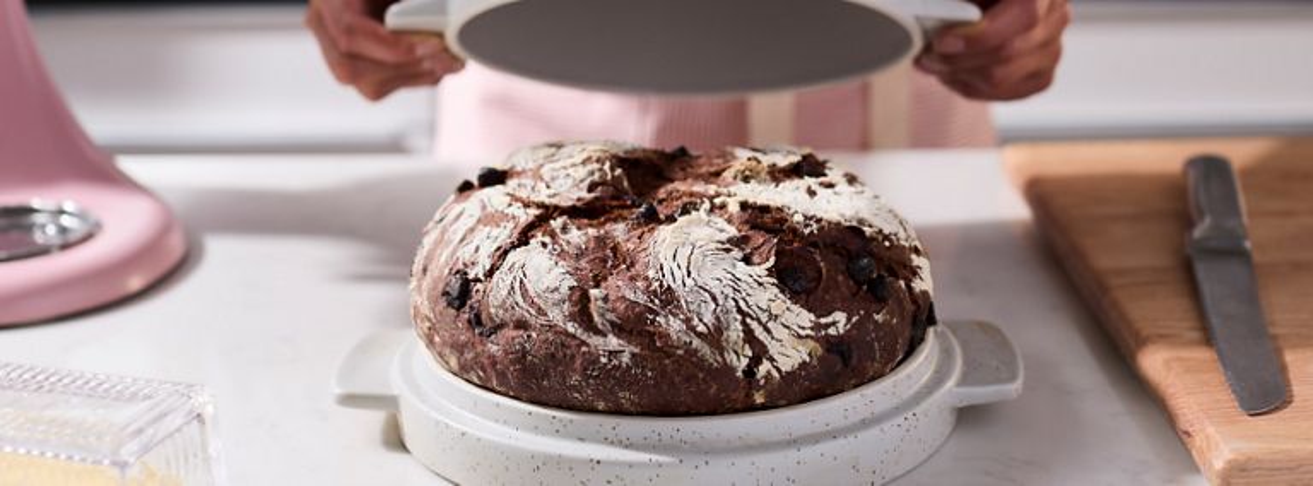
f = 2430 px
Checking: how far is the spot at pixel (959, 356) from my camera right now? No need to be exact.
about 101 cm
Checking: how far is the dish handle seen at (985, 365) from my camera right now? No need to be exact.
about 101 cm
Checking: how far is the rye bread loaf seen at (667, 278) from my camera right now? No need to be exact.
about 93 cm
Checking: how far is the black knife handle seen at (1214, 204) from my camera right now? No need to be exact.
about 117 cm
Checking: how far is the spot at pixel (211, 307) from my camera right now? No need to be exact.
about 115 cm
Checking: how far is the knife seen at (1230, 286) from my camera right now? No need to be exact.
about 109 cm
